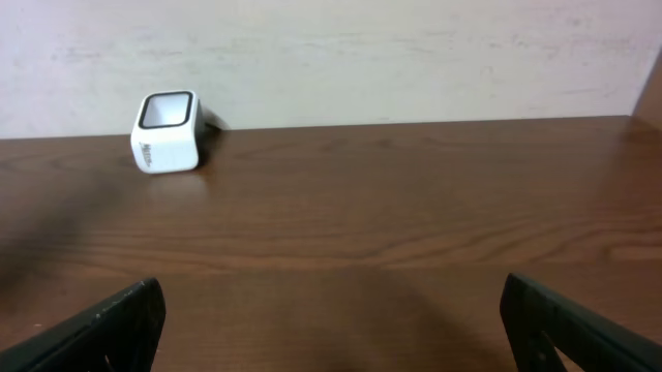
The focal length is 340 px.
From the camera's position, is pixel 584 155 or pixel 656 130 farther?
pixel 656 130

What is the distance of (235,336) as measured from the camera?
265 mm

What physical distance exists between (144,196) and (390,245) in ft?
1.066

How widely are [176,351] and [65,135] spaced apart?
1.871 feet

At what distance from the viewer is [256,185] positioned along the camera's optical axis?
1.494 feet

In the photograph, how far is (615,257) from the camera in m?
0.320

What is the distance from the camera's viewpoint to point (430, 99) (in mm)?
594

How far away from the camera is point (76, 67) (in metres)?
0.560

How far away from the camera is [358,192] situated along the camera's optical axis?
1.413ft

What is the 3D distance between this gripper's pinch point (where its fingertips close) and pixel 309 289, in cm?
21.6

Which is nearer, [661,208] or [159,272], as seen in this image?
[159,272]

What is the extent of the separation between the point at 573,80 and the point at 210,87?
24.78 inches

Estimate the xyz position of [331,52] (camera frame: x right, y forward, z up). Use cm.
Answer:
(0.6, 55.0, 21.8)

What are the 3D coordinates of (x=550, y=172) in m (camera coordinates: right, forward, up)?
(0.305, 0.456, 0.017)

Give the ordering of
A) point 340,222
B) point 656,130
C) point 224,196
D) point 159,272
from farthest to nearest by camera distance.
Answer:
point 656,130 → point 224,196 → point 340,222 → point 159,272

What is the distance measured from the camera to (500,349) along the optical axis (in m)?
0.246

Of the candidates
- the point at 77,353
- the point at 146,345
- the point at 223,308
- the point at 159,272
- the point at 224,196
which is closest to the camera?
the point at 77,353

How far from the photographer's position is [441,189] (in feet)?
1.405

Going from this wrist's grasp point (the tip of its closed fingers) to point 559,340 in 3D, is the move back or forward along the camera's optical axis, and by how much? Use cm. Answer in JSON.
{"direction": "back", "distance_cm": 2.2}

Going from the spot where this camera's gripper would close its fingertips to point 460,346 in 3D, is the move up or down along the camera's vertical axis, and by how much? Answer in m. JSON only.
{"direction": "down", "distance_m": 0.087}

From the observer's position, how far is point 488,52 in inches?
21.71

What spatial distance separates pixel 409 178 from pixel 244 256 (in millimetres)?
241

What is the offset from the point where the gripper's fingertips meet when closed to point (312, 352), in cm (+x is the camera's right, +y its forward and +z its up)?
(-1.1, 15.6, -9.2)

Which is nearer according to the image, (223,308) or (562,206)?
(223,308)

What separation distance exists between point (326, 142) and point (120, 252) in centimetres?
33.3

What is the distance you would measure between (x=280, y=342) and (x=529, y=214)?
0.304 m

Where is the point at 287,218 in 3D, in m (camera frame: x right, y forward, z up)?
(-0.047, 0.390, -0.039)
